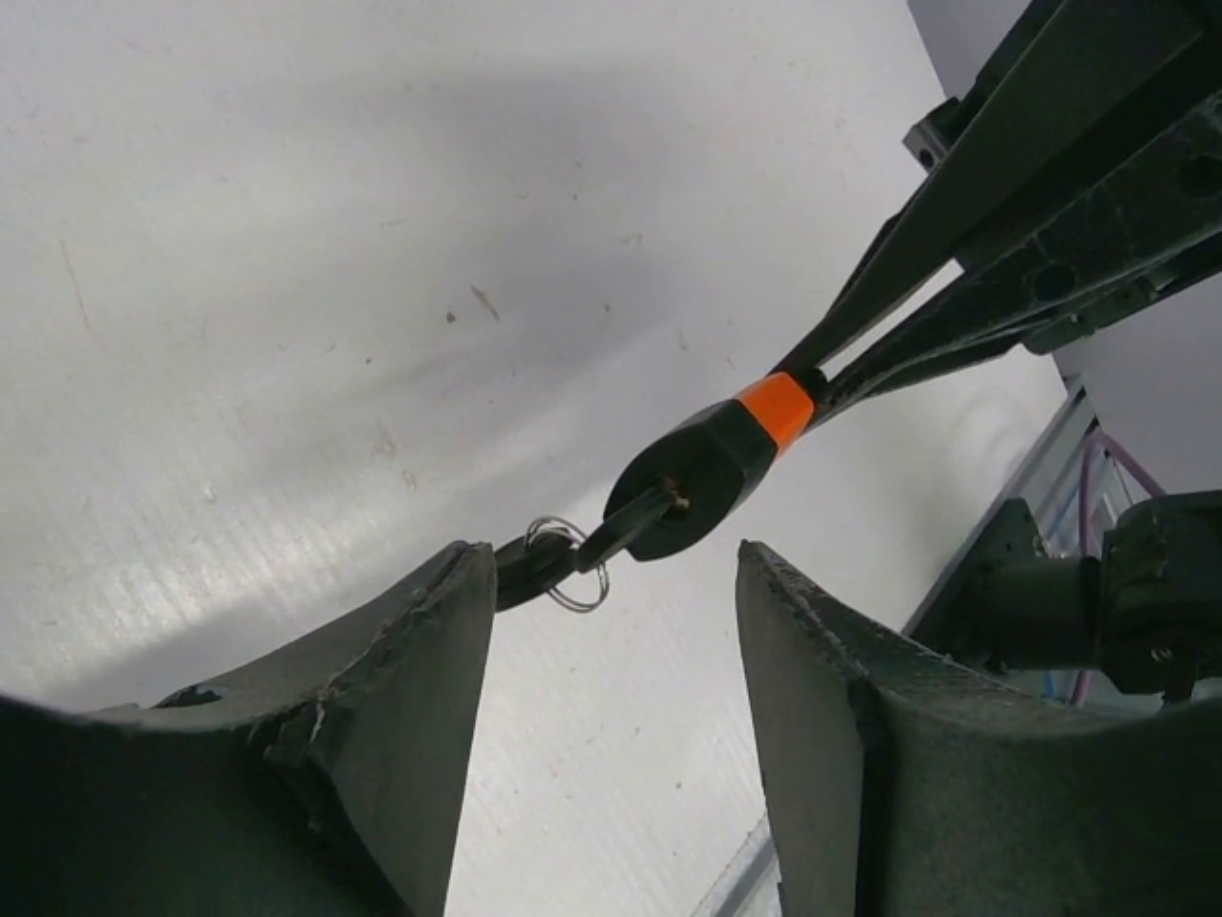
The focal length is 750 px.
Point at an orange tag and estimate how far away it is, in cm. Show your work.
Location: (778, 402)
Edges: (760, 382), (801, 432)
Span in pixels = sqrt((801 - 760)^2 + (432 - 382)^2) = 65 px
Real span: about 1.5 cm
Depth = focal length * real span / span in pixels = 750 * 1.5 / 65 = 17.3 cm
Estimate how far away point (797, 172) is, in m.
0.418
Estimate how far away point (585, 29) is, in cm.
33.2
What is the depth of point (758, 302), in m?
0.371
